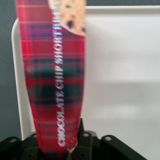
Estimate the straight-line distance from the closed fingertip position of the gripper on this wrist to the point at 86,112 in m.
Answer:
0.04

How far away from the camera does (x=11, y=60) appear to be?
162mm

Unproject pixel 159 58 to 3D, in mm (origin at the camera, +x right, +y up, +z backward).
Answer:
(102, 28, -172)

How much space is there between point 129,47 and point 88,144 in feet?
0.41

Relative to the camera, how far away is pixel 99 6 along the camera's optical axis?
155 mm

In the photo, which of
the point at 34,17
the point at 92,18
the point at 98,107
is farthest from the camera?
the point at 98,107

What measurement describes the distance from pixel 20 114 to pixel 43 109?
0.12 meters

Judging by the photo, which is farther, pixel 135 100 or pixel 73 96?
pixel 135 100

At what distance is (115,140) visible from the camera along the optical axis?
105 mm

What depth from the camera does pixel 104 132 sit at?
18.8 centimetres

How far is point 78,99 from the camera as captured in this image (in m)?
0.07

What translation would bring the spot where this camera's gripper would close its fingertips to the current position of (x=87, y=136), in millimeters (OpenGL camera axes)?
(28, 5, 49)

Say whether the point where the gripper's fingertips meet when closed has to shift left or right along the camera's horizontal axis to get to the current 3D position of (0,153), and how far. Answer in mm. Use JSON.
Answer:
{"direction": "left", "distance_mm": 36}

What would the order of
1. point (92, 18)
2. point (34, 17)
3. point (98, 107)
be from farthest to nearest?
point (98, 107) → point (92, 18) → point (34, 17)

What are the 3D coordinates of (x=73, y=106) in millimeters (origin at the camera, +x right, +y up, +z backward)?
(-4, -16, -75)

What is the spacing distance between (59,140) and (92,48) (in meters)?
0.12

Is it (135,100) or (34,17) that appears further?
(135,100)

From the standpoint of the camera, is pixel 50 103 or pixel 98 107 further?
pixel 98 107

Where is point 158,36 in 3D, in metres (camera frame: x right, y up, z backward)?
(0.097, 0.054, -0.167)

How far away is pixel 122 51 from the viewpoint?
167 mm

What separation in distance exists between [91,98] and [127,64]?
0.209ft

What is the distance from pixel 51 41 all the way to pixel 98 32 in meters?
0.11

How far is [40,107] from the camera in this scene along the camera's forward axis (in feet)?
0.24

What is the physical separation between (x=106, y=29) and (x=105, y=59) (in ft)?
0.12

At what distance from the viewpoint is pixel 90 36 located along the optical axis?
16.2cm

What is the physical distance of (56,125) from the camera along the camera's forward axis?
0.250 ft

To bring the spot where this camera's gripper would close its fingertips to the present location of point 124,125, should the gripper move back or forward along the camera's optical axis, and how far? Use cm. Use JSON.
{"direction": "forward", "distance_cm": 2.5}
